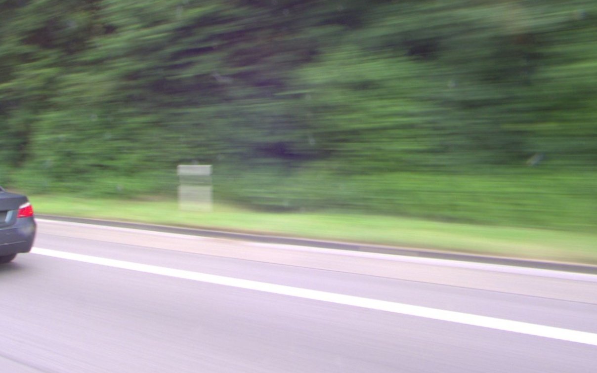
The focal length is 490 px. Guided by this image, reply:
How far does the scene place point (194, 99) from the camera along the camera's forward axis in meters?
14.7

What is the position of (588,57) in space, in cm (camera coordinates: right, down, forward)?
(546, -235, 938)

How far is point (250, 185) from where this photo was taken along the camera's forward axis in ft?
42.5

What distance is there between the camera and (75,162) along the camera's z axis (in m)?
16.1

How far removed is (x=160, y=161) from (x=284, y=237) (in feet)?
23.9

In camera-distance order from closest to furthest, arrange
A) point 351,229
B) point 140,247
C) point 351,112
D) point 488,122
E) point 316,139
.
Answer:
point 140,247
point 351,229
point 488,122
point 351,112
point 316,139

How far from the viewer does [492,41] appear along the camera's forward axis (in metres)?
10.1

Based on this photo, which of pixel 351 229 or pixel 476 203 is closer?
pixel 351 229

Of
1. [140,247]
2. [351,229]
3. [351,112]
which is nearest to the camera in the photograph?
[140,247]

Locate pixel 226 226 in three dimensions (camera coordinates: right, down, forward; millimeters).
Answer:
(-1494, 790, 9978)

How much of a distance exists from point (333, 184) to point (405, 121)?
6.93ft

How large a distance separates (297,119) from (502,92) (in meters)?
5.79

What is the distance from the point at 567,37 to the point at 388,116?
12.6 ft

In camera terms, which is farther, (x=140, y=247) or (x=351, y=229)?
(x=351, y=229)

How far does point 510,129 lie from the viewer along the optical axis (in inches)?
411

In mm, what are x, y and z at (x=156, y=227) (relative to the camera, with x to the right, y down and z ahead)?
(-3188, 888, 10761)

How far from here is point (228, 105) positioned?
14.3m

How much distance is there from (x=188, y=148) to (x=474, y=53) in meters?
8.35

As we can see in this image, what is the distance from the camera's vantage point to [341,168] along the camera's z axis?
39.4 feet

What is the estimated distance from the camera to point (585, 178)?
9186 mm

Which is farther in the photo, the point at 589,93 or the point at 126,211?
the point at 126,211

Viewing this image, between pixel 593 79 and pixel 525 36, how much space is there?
1.66m

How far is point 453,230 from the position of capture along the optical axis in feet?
29.0
